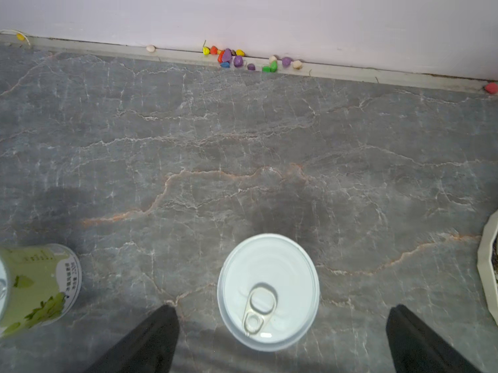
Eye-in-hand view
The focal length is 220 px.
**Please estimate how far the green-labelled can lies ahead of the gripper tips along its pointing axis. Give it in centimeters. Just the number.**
6.7

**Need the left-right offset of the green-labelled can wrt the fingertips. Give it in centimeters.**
left by 21.3

